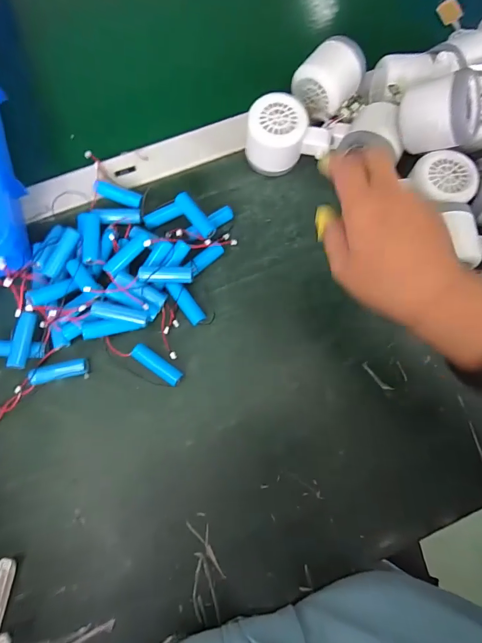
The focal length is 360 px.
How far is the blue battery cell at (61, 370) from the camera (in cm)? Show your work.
Edges: (27, 378), (88, 365)
Real size: about 5.7 cm
Size in pixels = sqrt((88 - 27)^2 + (378 - 365)^2) = 62 px
Depth = focal length * real size / size in pixels = 360 * 5.7 / 62 = 33.1 cm
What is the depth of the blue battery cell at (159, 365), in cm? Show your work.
Edges: (133, 347), (179, 381)
Real size: about 5.2 cm
Size in pixels = sqrt((179 - 133)^2 + (381 - 347)^2) = 57 px
Depth = focal length * real size / size in pixels = 360 * 5.2 / 57 = 32.8 cm
